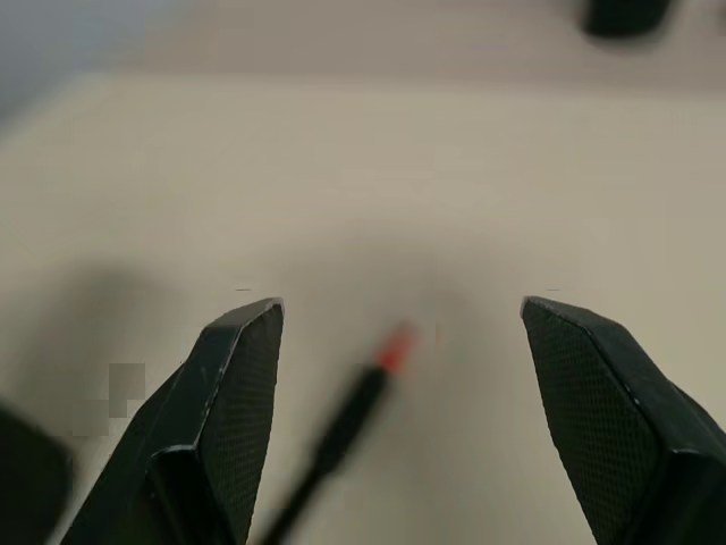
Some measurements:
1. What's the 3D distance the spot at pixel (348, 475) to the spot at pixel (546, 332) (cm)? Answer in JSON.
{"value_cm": 13}
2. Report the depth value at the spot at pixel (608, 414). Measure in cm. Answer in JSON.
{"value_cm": 7}
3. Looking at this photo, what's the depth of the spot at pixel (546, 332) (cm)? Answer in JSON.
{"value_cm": 9}
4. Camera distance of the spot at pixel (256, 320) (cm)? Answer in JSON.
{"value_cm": 8}
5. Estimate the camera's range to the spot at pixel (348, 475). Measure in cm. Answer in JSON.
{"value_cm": 18}
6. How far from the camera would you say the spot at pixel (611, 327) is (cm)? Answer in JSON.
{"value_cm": 8}
